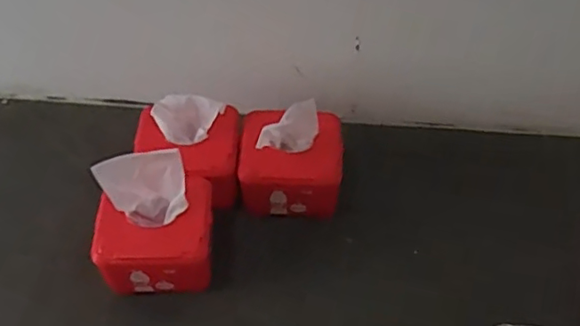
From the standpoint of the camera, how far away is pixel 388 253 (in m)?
0.780

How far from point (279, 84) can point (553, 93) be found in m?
0.406

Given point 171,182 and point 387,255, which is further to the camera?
point 387,255

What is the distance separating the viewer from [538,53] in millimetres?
859

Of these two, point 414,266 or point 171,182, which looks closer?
point 171,182

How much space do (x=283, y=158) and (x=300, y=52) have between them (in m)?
0.171

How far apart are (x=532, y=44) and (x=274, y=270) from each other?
0.485 m

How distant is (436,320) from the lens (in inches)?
28.33

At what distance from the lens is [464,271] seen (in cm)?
75.7

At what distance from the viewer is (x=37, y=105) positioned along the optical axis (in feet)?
2.914

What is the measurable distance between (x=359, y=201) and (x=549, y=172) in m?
0.271

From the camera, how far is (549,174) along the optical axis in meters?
0.839

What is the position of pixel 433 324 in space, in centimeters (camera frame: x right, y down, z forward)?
(17.2, 19.3, 71.6)

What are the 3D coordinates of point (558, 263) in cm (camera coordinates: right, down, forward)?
(34.4, 12.8, 76.7)

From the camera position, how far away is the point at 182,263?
654 mm

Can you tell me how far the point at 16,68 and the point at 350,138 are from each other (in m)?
0.534

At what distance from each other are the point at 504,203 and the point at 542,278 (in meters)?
0.116

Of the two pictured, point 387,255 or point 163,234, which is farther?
point 387,255

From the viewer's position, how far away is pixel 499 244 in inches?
30.71

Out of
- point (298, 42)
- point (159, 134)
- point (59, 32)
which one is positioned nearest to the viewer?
point (159, 134)

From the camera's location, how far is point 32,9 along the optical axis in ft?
3.046

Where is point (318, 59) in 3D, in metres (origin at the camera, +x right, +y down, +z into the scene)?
(0.038, -0.141, 0.815)

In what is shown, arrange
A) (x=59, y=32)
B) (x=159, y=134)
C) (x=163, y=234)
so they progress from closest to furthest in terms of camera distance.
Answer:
(x=163, y=234), (x=159, y=134), (x=59, y=32)
